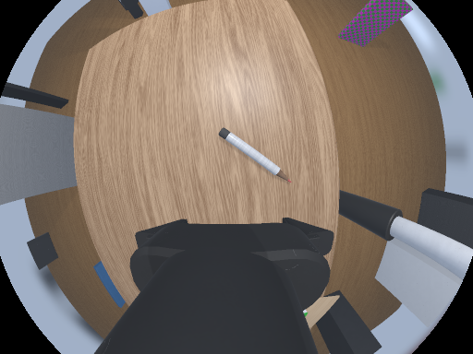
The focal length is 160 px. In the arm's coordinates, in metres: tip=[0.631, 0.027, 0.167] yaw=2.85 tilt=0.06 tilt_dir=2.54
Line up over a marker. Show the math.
Marker: pixel (252, 153)
Where the gripper would land: (233, 201)
Offset right in the image ≈ 0.029 m
Offset up in the image ≈ 0.073 m
Image right, in the arm's axes = (cos(yaw), sin(yaw)) = (cos(2.85), sin(2.85)) = (-0.958, 0.287)
Image up, in the arm's axes = (-sin(yaw), cos(yaw)) = (-0.287, -0.958)
Move = offset right × image right + offset up × image up = 0.029 × (-0.958, 0.287) + 0.073 × (-0.287, -0.958) = (-0.049, -0.062) m
Goal = tip + move = (0.631, 0.027) + (-0.049, -0.062) = (0.582, -0.035) m
Length of the move = √((-0.049)² + (-0.062)²) = 0.079 m
Lined up already (within 0.02 m)? 0.079 ≥ 0.02, so no
